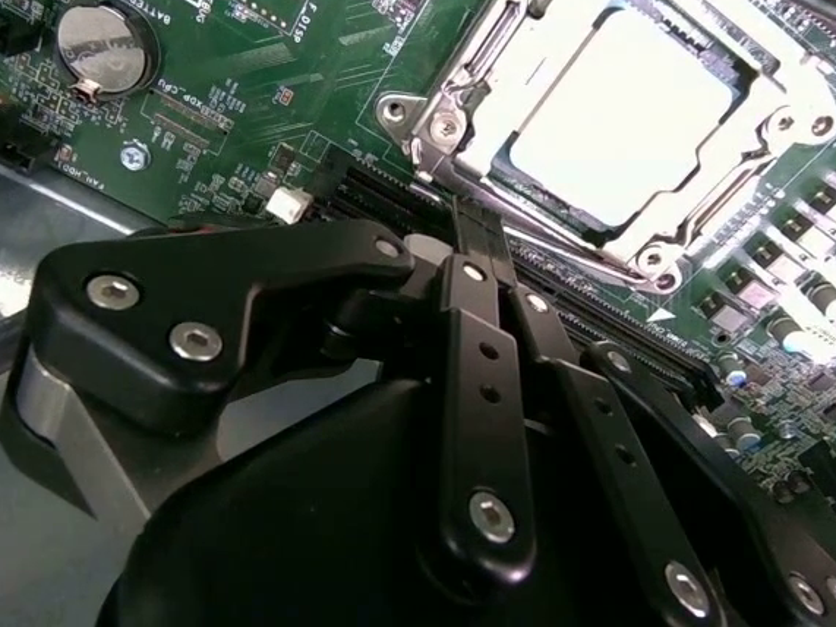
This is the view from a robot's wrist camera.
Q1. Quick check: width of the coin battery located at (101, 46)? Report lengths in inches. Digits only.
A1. 0.9

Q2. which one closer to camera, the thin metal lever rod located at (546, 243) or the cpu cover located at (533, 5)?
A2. cpu cover

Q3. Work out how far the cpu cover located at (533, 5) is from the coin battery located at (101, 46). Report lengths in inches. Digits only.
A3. 3.9

